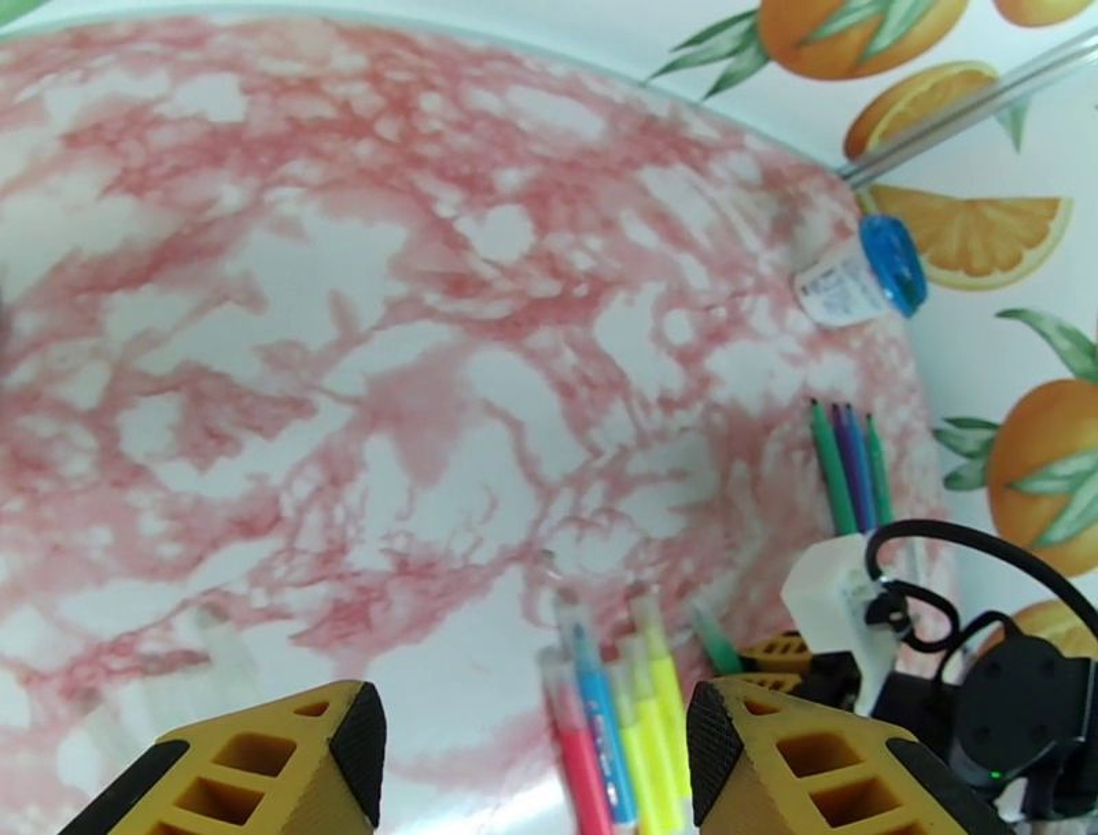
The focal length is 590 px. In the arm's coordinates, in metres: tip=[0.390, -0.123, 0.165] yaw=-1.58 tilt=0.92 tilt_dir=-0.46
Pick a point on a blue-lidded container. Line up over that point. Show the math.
Blue-lidded container: at (870, 276)
Spot straight below the gripper: (348, 647)
Offset right in the picture ≈ 0.359 m
Offset up in the picture ≈ 0.260 m
Picture right, in the arm's axes = (cos(yaw), sin(yaw)) = (cos(-1.58), sin(-1.58)) = (-0.009, -1.000)
Picture up, in the arm's axes = (-sin(yaw), cos(yaw)) = (1.000, -0.009)
Move = offset right * picture right + offset up * picture up = 0.359 * (-0.009, -1.000) + 0.260 * (1.000, -0.009) = (0.257, -0.361) m
New position = tip + move = (0.390, -0.123) + (0.257, -0.361) = (0.647, -0.484) m
Distance to move = sqrt(0.257^2 + (-0.361)^2) = 0.443 m
Lined up already (within 0.02 m)? 0.443 >= 0.02, so no
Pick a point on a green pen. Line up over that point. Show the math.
Green pen: at (821, 427)
Spot straight below the gripper: (348, 647)
Offset right in the picture ≈ 0.357 m
Offset up in the picture ≈ 0.153 m
Picture right, in the arm's axes = (cos(yaw), sin(yaw)) = (cos(-1.58), sin(-1.58)) = (-0.009, -1.000)
Picture up, in the arm's axes = (-sin(yaw), cos(yaw)) = (1.000, -0.009)
Move = offset right * picture right + offset up * picture up = 0.357 * (-0.009, -1.000) + 0.153 * (1.000, -0.009) = (0.150, -0.358) m
New position = tip + move = (0.390, -0.123) + (0.150, -0.358) = (0.540, -0.481) m
Distance to move = sqrt(0.150^2 + (-0.358)^2) = 0.388 m
Lined up already (within 0.02 m)? 0.388 >= 0.02, so no
